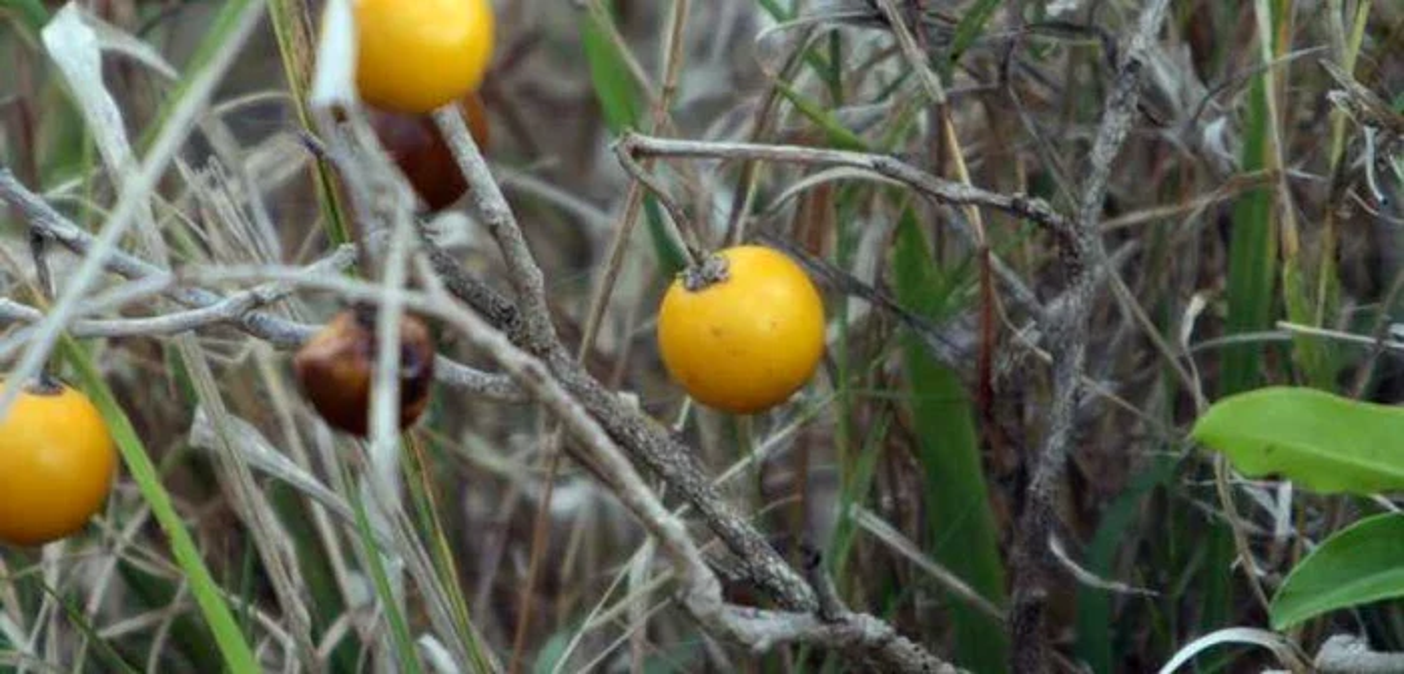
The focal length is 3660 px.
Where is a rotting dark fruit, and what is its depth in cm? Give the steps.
Pixel: (356, 364)
Endpoints: (297, 376), (432, 362)
Apparent size = √((432 - 297)² + (376 - 362)²) = 136 px
Real size ≈ 1.8 cm
Depth = focal length × real size / apparent size = 3660 × 1.8 / 136 = 48.4 cm
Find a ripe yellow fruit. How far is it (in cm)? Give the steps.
Pixel: (743, 331)
Endpoints: (674, 378), (813, 285)
Apparent size = √((813 - 674)² + (378 - 285)²) = 167 px
Real size ≈ 2.6 cm
Depth = focal length × real size / apparent size = 3660 × 2.6 / 167 = 57.0 cm
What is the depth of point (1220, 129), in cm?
71.3
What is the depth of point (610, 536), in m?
0.858
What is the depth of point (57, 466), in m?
0.575
